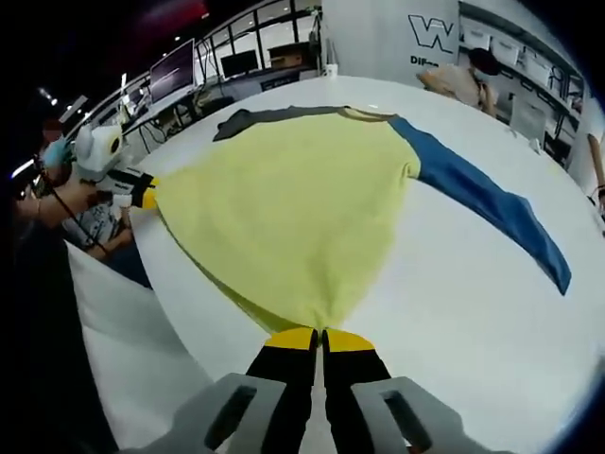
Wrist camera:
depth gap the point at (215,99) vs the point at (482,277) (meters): 1.937
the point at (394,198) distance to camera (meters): 0.192
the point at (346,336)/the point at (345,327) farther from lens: point at (345,327)
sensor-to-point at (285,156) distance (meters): 0.272
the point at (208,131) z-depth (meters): 0.438
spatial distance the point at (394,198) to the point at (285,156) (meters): 0.166
